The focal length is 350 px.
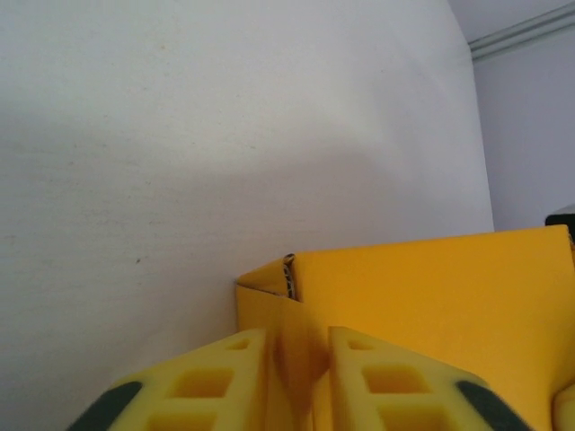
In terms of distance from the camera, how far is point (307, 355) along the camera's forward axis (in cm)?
8.7

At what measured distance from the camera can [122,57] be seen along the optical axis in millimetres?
101

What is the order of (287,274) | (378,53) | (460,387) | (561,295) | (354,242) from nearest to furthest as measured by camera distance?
1. (460,387)
2. (287,274)
3. (561,295)
4. (354,242)
5. (378,53)

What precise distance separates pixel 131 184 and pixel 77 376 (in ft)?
0.16

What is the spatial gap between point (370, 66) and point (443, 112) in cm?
21.2

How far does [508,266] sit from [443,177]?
27.3 centimetres

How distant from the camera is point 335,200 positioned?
18.9 centimetres

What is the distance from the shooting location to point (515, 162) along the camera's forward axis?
67.2 cm

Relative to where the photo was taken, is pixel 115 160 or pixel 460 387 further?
pixel 115 160

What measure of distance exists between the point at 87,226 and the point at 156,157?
29mm

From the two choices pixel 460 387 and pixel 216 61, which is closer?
pixel 460 387

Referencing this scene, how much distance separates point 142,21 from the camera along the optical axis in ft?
0.35

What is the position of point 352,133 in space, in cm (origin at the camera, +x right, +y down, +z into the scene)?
(4.2, -5.0, 21.6)

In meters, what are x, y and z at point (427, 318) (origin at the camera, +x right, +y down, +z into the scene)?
(0.045, 0.033, 0.112)

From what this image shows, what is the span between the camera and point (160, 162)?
107 millimetres

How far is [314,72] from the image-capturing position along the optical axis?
0.619 ft

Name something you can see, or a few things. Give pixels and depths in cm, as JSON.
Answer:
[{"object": "box", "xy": [431, 296], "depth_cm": 11.4}]

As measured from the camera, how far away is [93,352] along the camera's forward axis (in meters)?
0.09
